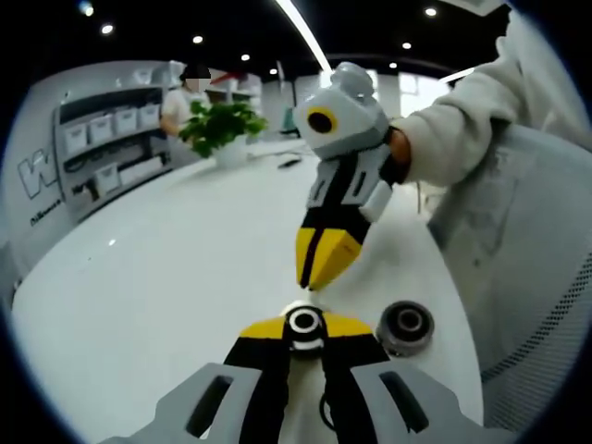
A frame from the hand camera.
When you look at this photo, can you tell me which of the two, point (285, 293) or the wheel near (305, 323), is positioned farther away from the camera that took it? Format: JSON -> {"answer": "point (285, 293)"}
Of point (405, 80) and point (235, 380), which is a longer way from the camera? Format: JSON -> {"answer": "point (405, 80)"}
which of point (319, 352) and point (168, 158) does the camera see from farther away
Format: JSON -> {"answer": "point (168, 158)"}
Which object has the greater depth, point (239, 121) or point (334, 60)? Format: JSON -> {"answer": "point (334, 60)"}
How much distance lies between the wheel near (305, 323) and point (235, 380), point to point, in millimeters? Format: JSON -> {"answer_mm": 73}
